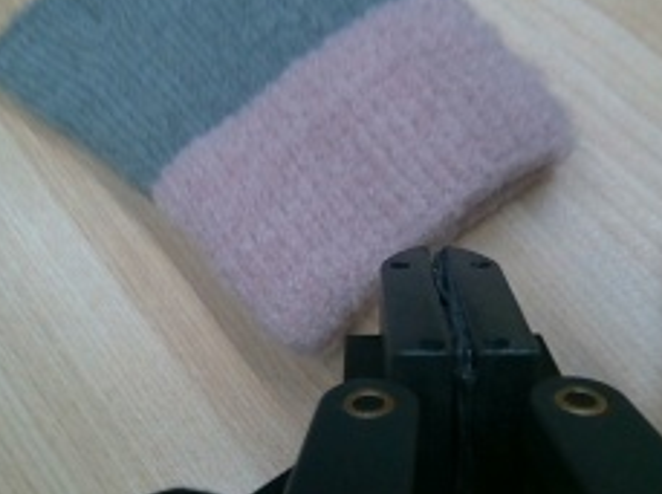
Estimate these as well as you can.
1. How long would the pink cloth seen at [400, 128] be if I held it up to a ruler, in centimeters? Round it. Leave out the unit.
8
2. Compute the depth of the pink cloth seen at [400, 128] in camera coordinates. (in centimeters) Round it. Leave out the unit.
13
